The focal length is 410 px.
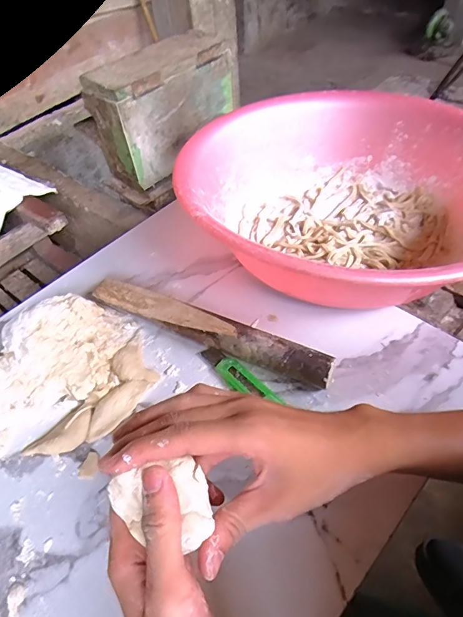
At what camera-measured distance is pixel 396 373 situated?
423 millimetres

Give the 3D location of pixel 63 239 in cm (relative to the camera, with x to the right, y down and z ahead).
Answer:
(-50.8, -20.9, 123.1)

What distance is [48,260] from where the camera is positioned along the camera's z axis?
3.650 ft

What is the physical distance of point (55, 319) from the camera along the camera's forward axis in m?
0.460

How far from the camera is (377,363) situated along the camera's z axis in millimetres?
434

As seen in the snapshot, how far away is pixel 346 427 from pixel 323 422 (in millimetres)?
16

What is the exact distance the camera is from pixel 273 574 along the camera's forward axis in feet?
1.050

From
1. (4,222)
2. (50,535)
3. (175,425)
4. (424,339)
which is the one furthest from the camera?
(4,222)

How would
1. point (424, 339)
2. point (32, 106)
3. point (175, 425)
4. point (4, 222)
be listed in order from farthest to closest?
point (32, 106)
point (4, 222)
point (424, 339)
point (175, 425)

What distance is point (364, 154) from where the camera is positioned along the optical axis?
0.645 m

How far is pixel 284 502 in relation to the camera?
0.246 metres

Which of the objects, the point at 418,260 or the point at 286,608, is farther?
the point at 418,260

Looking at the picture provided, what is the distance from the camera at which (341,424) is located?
0.915 ft

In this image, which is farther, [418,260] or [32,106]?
[32,106]

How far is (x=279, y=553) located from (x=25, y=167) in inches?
50.17

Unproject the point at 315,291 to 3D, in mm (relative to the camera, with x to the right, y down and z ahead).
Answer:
(94, -19, 454)

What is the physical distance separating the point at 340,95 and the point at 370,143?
87 millimetres

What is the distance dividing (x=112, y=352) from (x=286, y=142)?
0.427 metres

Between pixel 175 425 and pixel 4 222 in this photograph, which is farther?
pixel 4 222

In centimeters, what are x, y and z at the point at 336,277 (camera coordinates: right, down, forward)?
(9.2, -2.7, 35.3)

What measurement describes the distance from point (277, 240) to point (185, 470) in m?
0.380

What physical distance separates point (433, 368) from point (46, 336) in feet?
1.375

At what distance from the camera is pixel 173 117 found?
0.952 m
